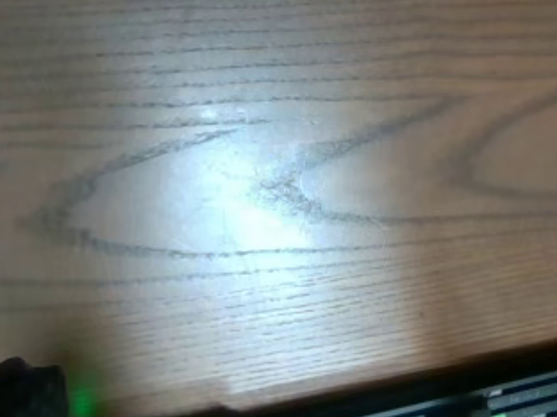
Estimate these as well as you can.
From the camera's viewpoint, the farther of pixel 245,4 and pixel 375,362 is pixel 375,362.
Taking pixel 245,34 as the reference, pixel 327,175 is farther away by 4.5 centimetres.
Looking through the camera, pixel 131,139 is about 26.7 centimetres away.
